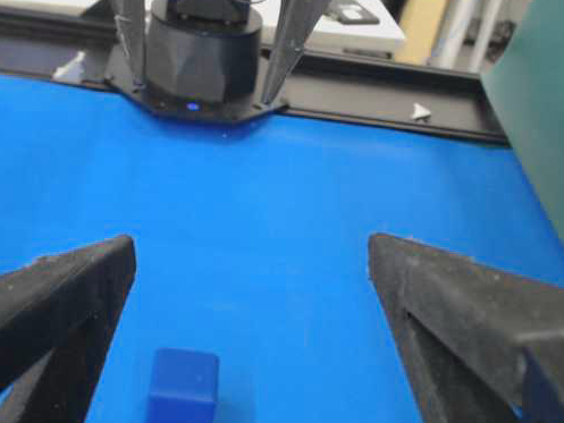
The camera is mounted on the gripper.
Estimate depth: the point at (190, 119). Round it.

approximately 29 in

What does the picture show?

A robot gripper's open fingers are over a blue surface with a small blue block on it, and a black cylindrical base stands at the far edge.

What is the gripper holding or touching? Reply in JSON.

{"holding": null, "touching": null}

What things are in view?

A blue block, a blue surface with a dark raised edge, two dark gripper fingers, a black cylindrical base, and a green surface at the right.

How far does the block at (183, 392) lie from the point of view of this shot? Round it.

approximately 16 in

